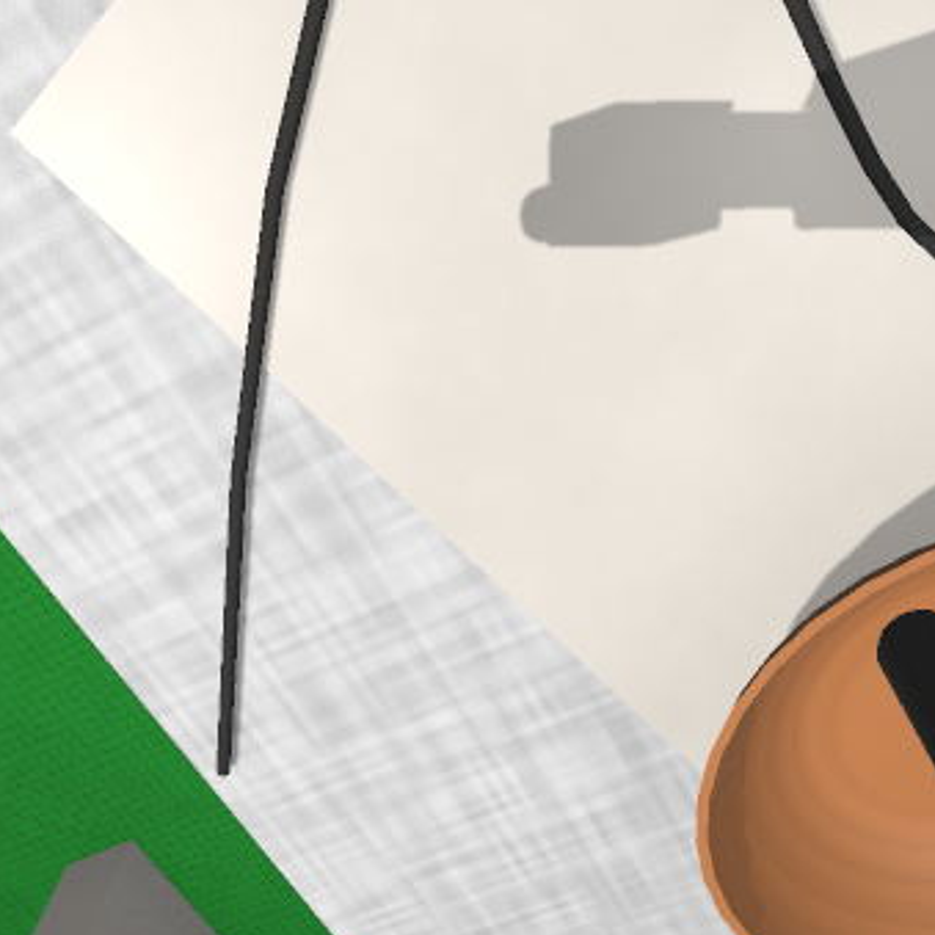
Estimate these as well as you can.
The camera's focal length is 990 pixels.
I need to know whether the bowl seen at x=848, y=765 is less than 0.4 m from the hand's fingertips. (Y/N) Y
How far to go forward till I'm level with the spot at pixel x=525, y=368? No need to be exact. 13 cm
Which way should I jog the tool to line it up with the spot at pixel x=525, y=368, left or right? right
